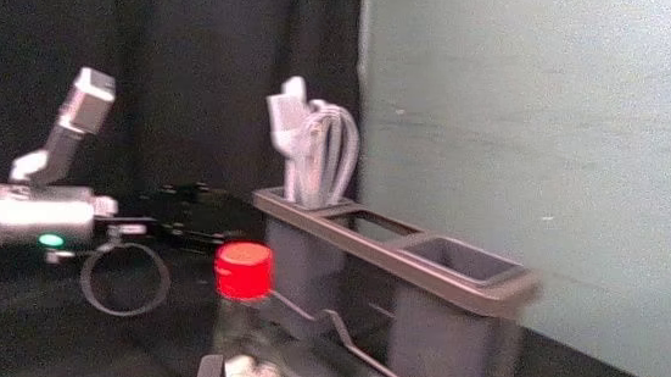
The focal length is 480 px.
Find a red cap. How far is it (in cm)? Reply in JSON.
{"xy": [242, 264], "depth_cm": 25.4}
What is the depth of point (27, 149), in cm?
81.4
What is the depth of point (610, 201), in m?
0.711
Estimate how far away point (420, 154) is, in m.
0.954
